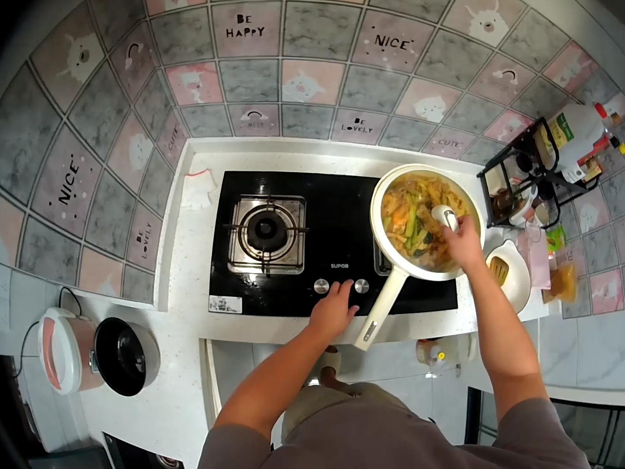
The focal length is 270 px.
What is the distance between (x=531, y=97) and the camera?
17.46 inches

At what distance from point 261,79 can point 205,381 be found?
0.803 meters

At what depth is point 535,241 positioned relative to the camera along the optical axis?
0.639 meters

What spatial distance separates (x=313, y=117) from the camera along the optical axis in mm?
677

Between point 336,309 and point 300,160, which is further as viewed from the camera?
point 300,160

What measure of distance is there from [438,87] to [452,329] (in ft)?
2.236

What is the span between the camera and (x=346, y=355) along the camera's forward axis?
4.323 ft

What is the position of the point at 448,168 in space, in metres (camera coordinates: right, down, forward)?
(0.471, -0.240, 0.822)

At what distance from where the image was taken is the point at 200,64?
483 mm

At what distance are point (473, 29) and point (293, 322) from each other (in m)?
0.816

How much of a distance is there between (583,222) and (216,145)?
4.241 ft

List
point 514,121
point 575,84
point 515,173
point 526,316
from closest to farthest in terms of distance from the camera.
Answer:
point 575,84 → point 514,121 → point 515,173 → point 526,316

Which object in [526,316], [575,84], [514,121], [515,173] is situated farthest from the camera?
[526,316]

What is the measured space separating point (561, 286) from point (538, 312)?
0.144m

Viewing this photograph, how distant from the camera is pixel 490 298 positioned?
14.41 inches

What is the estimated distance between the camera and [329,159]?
0.800m

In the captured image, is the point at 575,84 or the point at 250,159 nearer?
the point at 575,84

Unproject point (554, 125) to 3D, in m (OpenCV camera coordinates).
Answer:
(0.650, -0.317, 0.452)

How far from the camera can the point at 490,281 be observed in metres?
0.379

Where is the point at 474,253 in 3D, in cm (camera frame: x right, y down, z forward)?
(29.5, 3.5, 41.9)

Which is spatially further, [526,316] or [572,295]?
[526,316]

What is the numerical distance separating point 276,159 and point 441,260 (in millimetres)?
563

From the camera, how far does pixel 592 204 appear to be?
50.6 cm
